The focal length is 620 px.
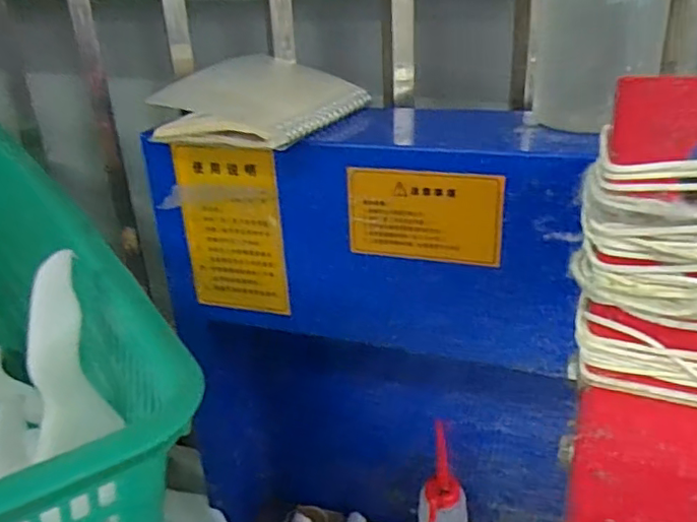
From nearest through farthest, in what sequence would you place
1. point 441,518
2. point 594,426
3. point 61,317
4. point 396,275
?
1. point 594,426
2. point 61,317
3. point 396,275
4. point 441,518

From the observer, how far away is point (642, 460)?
0.198 meters

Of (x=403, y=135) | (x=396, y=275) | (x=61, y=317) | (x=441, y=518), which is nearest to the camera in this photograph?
(x=61, y=317)

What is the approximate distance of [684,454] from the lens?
193 mm

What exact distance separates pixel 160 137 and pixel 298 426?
16.45 inches

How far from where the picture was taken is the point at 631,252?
0.172 metres

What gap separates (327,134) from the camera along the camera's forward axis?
432mm

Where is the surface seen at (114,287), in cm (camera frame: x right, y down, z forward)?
(-15.4, 1.8, 40.9)

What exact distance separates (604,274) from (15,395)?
0.521m

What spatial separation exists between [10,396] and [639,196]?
0.540m

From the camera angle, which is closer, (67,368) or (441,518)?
(67,368)

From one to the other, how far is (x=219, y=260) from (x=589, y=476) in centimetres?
32.4

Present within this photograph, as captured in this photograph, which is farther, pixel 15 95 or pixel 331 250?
pixel 15 95

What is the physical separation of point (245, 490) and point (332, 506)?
106mm

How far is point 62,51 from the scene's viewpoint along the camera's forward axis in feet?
2.330

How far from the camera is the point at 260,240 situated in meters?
0.450

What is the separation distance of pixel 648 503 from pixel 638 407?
37 millimetres

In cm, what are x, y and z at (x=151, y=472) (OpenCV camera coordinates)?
(-10.4, 11.2, 32.9)

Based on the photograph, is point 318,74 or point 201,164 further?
point 318,74

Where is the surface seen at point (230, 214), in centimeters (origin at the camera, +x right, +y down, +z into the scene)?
(-8.6, -3.3, 45.0)

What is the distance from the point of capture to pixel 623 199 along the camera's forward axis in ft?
0.547

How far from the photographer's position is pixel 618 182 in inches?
6.53

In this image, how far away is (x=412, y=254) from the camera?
420 mm
